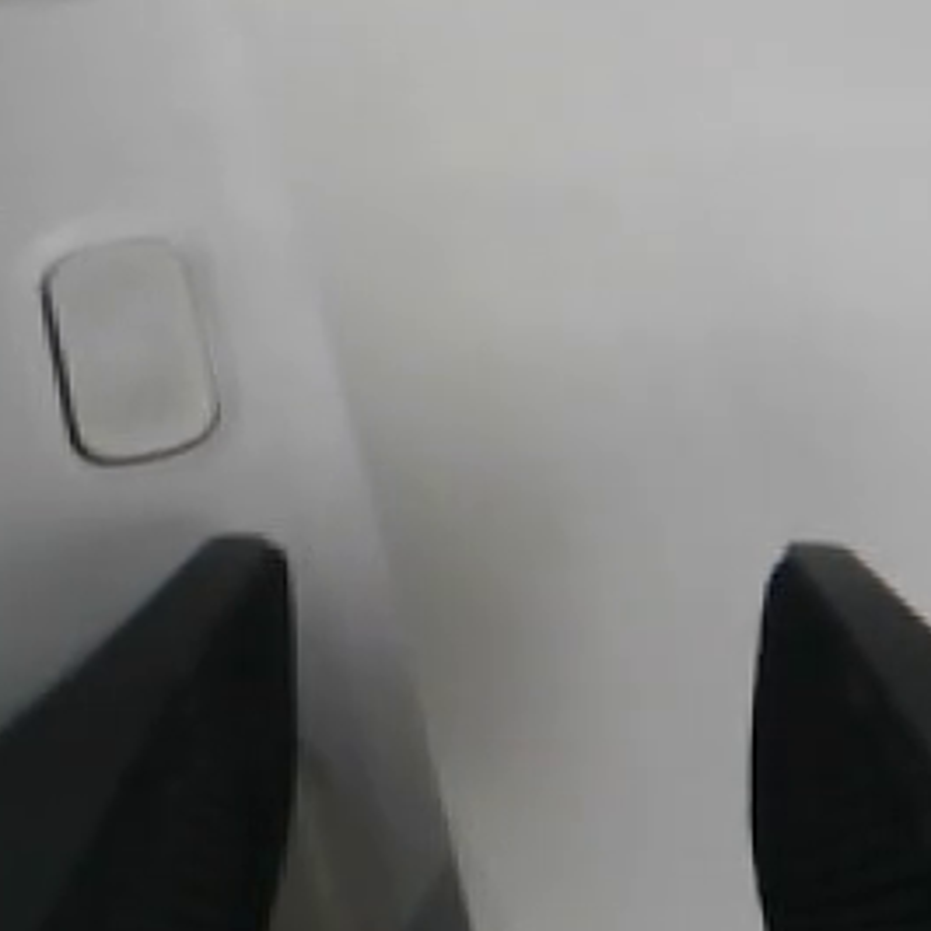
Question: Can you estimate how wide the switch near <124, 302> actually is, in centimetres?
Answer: About 1.2 cm.

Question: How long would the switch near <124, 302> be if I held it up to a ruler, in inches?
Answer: About 0.7 in.

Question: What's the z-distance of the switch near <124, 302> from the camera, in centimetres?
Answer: About 14.1 cm.

